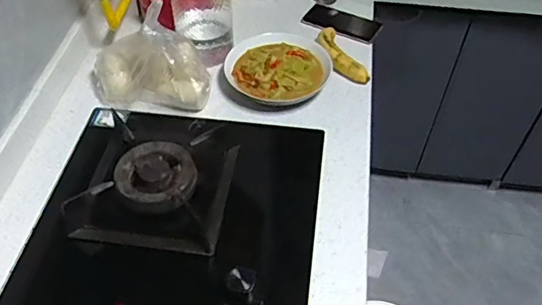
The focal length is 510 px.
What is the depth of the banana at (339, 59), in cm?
101.7
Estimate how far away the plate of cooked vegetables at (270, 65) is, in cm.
98.7
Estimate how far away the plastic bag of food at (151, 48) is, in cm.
91.4
